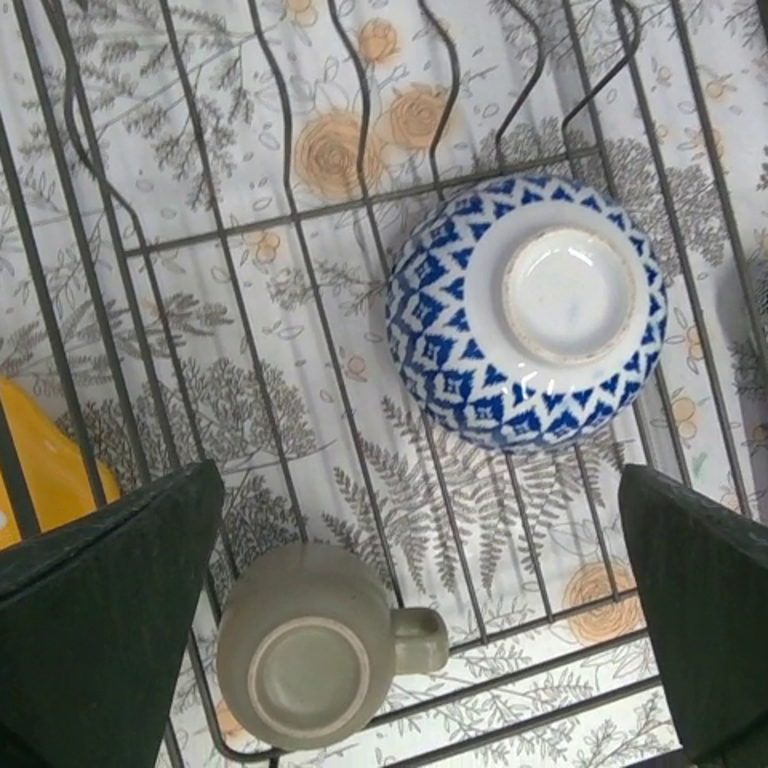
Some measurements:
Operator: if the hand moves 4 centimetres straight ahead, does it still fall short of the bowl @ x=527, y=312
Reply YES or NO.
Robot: YES
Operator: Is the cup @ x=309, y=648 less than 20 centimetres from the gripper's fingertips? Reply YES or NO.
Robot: YES
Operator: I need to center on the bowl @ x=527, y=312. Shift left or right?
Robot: right
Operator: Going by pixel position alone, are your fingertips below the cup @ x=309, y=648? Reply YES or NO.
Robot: NO
